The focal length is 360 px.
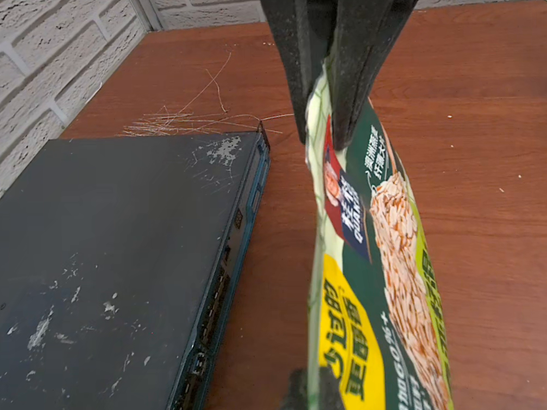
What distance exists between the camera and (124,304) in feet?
1.054

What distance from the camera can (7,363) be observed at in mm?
320

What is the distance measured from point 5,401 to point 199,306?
14.9 cm

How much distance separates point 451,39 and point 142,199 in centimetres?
45.3

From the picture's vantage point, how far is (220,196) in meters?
0.362

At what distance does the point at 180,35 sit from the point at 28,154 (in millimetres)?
330

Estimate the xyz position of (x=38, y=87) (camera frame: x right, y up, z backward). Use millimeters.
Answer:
(-345, 167, -574)

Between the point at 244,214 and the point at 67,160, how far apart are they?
25.5 cm

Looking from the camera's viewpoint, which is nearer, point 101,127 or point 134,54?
point 101,127

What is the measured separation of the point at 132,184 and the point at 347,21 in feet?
1.090

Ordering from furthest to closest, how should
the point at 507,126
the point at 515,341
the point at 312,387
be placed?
the point at 507,126, the point at 515,341, the point at 312,387

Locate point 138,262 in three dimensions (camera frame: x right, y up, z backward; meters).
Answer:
(-0.117, -0.045, -0.344)

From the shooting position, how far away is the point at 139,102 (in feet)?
1.979

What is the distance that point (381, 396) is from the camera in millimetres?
101

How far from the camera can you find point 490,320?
0.883ft

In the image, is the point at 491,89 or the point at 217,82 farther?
the point at 217,82

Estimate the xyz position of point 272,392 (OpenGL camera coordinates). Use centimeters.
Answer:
(0.2, -13.0, -28.7)

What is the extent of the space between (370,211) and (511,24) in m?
0.505

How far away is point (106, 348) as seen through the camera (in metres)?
0.303

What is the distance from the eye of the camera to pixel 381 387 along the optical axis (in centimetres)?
10.1

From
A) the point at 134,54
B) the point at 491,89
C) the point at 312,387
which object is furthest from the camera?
the point at 134,54

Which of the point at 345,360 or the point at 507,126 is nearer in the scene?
the point at 345,360

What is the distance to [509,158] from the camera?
1.135ft
